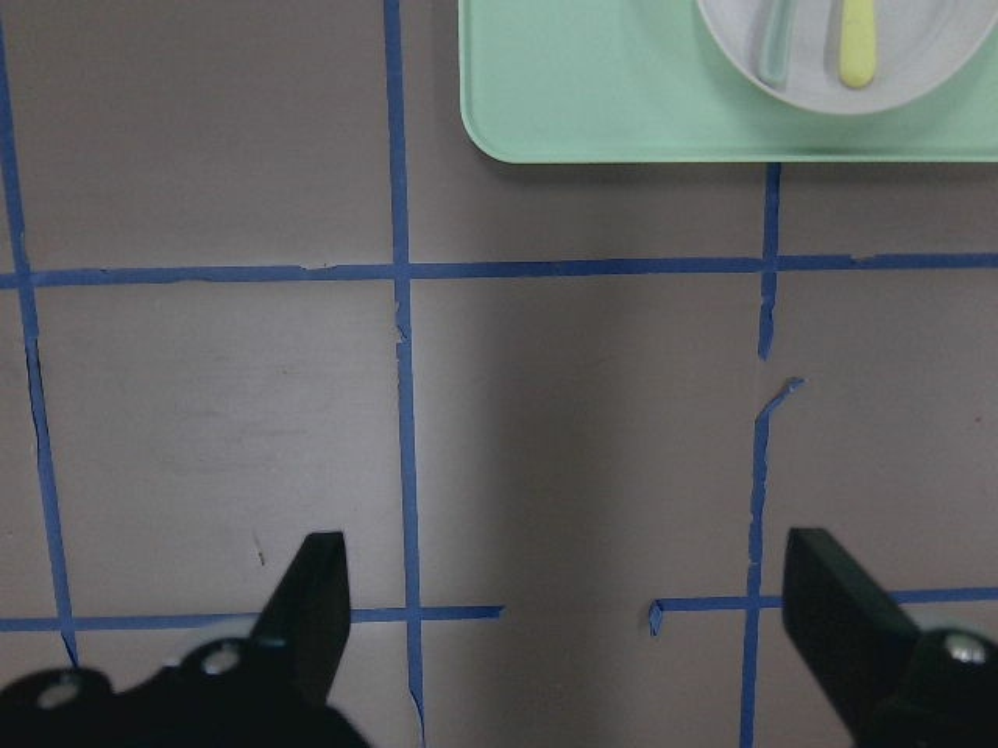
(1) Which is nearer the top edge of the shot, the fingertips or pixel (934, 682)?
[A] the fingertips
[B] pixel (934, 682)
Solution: [A] the fingertips
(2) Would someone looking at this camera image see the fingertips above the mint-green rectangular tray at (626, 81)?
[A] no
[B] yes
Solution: [A] no
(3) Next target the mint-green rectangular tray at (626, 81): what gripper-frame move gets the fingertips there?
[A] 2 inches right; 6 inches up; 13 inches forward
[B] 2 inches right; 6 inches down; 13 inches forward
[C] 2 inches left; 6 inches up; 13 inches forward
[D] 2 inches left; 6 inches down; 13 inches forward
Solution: [A] 2 inches right; 6 inches up; 13 inches forward
